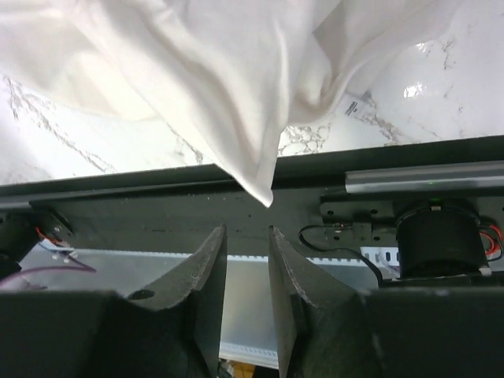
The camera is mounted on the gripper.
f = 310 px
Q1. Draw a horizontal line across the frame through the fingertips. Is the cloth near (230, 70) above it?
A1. Yes

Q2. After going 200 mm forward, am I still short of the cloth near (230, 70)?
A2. No

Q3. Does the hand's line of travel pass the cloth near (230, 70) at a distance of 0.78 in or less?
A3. No

